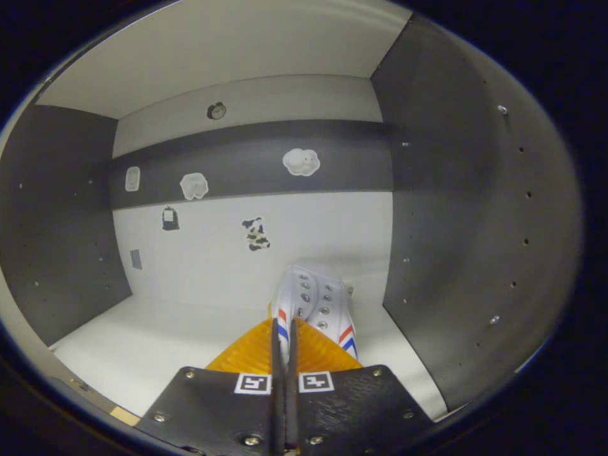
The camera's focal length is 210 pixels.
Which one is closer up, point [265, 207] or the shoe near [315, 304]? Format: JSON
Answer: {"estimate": "shoe near [315, 304]"}
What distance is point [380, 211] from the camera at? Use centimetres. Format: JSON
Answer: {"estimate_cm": 29.2}
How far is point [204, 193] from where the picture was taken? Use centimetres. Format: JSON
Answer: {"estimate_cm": 27.7}
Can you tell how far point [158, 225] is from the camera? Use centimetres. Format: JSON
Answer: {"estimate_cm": 28.1}
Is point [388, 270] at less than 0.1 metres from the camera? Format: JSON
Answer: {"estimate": false}
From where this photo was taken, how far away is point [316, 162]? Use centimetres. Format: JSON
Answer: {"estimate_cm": 27.7}
